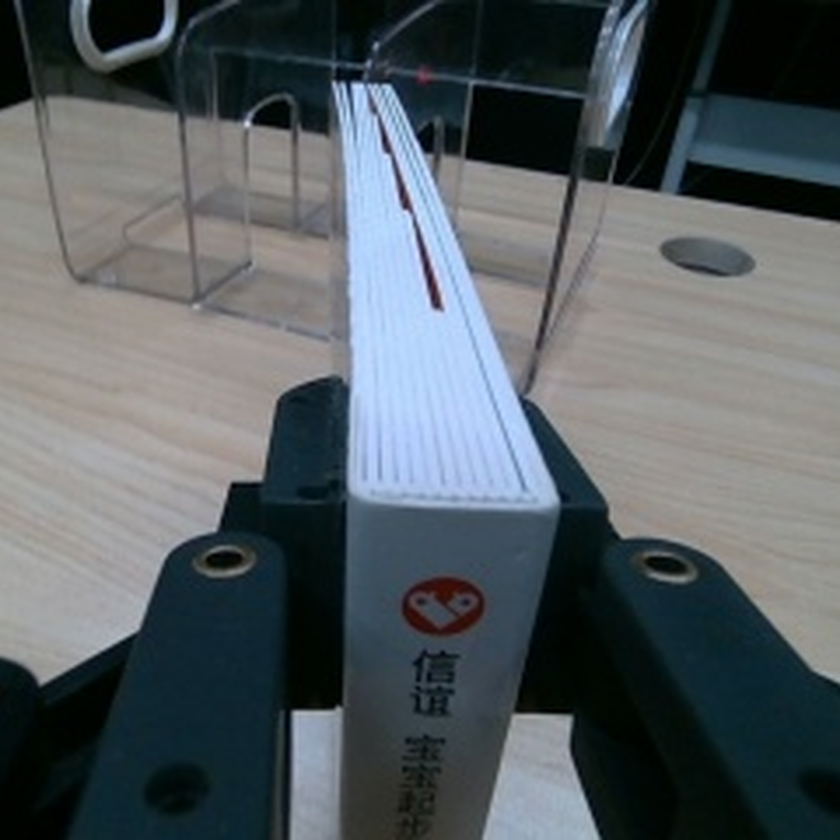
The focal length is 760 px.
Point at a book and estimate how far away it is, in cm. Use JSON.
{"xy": [421, 316], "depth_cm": 10.2}
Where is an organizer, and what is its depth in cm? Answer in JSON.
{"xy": [299, 173], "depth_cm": 41.4}
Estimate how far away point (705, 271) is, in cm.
40.3
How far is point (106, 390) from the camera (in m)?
0.316
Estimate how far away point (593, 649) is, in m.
0.076
